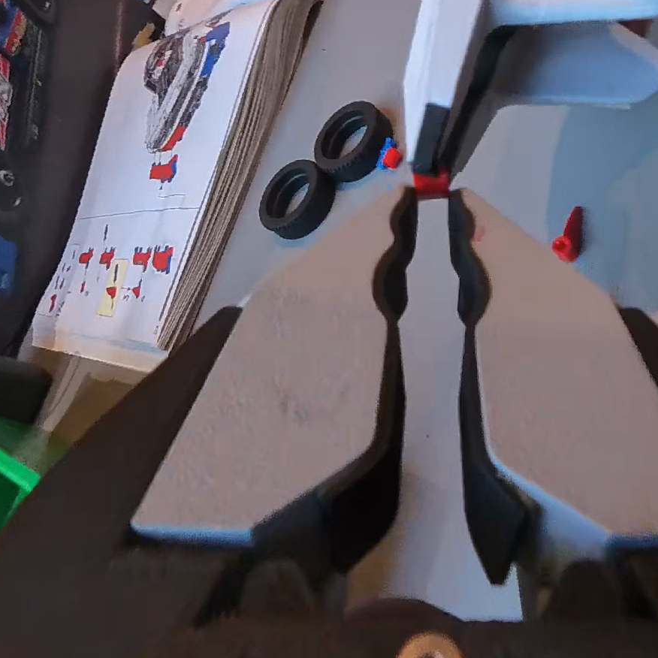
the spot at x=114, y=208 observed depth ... 44.7 centimetres
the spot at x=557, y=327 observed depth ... 8.7 centimetres
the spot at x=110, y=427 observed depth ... 8.4 centimetres
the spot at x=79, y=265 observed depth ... 47.2 centimetres
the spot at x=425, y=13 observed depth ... 13.0 centimetres
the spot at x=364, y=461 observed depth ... 7.4 centimetres
